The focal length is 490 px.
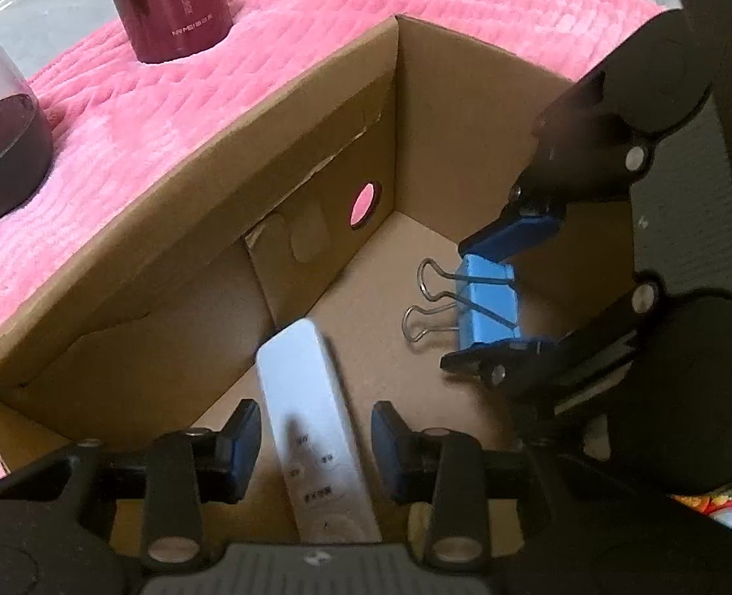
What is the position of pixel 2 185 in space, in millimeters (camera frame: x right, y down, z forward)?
(-278, -87, 291)

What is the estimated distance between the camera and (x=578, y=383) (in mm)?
128

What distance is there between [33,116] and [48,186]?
2.48 inches

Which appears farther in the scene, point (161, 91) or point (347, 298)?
point (161, 91)

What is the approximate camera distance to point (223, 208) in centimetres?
15.1

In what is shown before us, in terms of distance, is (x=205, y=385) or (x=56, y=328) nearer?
(x=56, y=328)

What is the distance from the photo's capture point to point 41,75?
0.416 m

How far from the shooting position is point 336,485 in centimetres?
18.4

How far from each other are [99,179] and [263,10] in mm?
262

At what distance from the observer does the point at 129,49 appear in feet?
1.371

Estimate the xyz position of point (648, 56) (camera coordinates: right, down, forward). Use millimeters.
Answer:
(85, -69, 112)

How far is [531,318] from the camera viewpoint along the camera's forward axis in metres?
0.246

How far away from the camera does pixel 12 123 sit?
11.21 inches

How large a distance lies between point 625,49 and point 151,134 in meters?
0.324

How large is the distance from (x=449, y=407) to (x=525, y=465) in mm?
131

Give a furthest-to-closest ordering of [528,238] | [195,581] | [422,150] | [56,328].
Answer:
[422,150] → [528,238] → [56,328] → [195,581]

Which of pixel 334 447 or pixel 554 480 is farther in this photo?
pixel 334 447

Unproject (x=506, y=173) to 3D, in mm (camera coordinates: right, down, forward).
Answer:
(64, -56, 209)

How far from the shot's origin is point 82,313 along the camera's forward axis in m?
0.122

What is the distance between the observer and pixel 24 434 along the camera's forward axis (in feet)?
0.366

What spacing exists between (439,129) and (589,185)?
0.098 metres

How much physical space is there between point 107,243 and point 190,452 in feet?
0.213

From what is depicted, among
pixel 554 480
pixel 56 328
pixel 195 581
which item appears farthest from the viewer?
pixel 56 328
